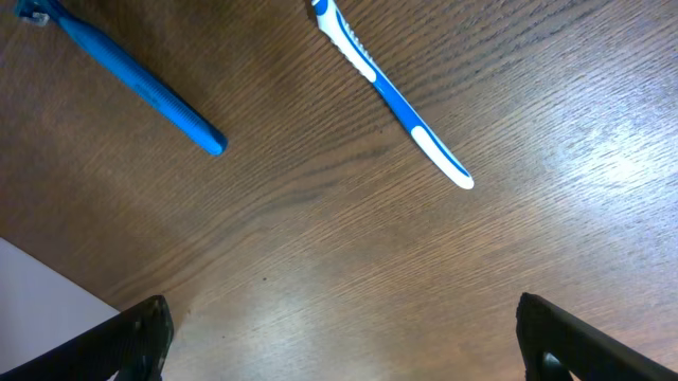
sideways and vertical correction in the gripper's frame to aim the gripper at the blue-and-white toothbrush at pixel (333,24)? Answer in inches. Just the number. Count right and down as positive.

(-0.1, -2.9)

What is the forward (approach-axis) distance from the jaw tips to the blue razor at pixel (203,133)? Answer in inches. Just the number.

4.4

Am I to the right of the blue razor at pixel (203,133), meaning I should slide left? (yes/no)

yes

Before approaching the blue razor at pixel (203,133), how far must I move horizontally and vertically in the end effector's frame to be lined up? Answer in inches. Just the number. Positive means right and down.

(-2.9, -0.8)

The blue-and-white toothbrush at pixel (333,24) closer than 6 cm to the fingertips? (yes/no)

no

